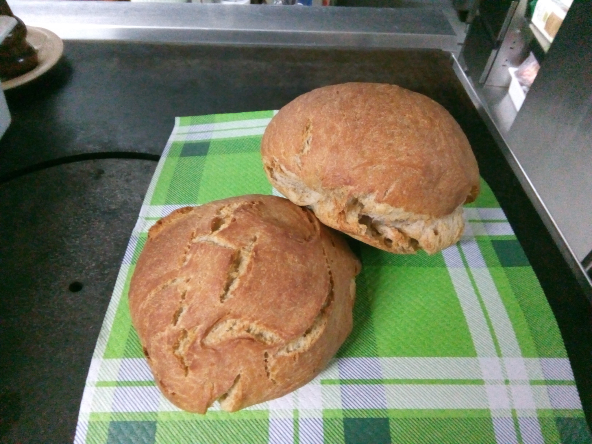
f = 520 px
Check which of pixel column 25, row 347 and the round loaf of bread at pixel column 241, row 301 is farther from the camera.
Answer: pixel column 25, row 347
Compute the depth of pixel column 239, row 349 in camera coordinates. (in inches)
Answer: 17.0
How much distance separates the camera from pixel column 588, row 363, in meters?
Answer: 0.596
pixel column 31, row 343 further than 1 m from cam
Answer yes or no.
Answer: no
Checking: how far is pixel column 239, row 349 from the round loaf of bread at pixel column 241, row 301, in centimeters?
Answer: 4.0
